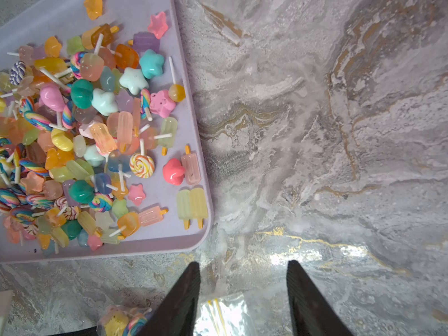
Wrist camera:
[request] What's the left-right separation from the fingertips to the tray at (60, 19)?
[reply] Left: 21.0 cm.
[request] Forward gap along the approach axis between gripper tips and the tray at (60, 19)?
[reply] 19.9 cm.
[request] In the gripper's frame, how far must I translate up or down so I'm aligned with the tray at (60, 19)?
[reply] Up: 13.1 cm.
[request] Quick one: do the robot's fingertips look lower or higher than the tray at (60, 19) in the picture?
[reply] Lower.
